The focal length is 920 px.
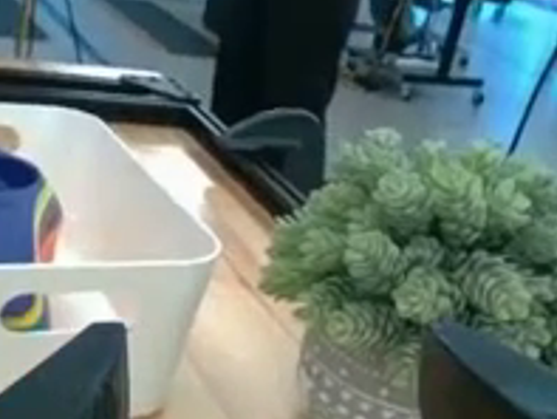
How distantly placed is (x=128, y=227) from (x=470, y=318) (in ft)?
0.626

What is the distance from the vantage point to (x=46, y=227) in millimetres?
402

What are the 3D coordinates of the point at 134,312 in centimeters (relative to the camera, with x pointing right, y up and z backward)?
(-5.8, -4.1, -36.1)

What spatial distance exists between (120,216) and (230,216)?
17.4 cm

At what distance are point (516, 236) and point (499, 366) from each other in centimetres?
29.6

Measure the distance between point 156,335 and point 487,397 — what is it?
29.6 cm

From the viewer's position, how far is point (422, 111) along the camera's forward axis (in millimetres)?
4311

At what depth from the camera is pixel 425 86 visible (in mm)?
4824

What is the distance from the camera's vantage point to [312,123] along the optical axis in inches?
29.98

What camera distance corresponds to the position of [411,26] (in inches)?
185.97

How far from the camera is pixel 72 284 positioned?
1.122ft

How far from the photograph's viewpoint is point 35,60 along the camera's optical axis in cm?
85.0

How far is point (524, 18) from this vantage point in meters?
4.981

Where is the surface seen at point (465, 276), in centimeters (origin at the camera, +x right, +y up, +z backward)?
(7.1, -2.5, -35.9)

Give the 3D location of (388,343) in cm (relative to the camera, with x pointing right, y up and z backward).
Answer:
(4.2, -5.2, -36.0)

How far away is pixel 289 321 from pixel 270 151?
25.5cm

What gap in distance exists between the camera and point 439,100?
4.583 m
